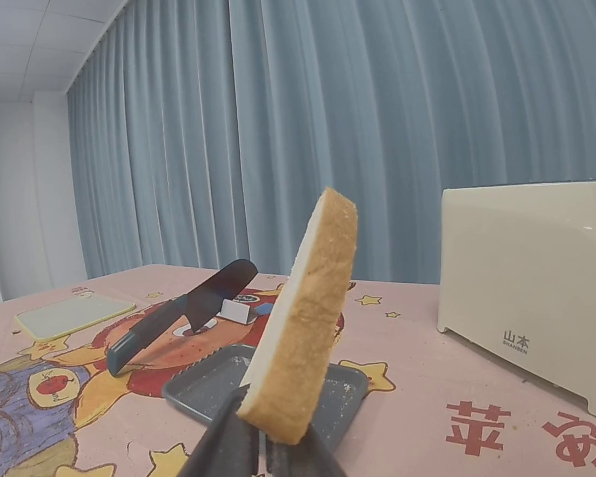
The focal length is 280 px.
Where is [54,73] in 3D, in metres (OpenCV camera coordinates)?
(-2.801, -2.008, 2.289)

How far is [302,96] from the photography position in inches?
42.69

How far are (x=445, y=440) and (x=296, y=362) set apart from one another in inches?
6.60

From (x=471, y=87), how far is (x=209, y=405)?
994 mm

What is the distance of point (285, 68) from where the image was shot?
1.06 meters

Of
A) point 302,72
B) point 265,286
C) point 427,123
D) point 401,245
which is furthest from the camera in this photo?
point 302,72

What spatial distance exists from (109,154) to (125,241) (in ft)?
2.63

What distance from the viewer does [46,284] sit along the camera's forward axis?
264.6cm

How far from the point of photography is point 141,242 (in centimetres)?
196.8

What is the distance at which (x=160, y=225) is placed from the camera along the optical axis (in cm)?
176.6

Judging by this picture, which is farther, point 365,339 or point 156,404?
point 365,339

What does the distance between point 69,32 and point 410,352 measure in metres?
3.44

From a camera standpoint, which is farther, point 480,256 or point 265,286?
point 265,286

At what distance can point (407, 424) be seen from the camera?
0.17 m

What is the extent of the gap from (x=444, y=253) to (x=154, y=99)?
6.448ft

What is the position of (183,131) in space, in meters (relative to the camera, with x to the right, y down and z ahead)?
(-0.635, -0.614, 1.455)

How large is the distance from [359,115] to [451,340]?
2.809 ft

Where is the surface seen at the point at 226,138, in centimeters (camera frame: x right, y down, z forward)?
(-33.8, -48.3, 127.9)

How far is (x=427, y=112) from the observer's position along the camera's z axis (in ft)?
2.67

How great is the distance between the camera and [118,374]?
24.1 centimetres

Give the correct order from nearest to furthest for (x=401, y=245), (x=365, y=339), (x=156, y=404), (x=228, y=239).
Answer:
(x=156, y=404) → (x=365, y=339) → (x=401, y=245) → (x=228, y=239)

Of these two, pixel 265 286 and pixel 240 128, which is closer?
pixel 265 286

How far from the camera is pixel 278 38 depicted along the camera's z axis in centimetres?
104.0
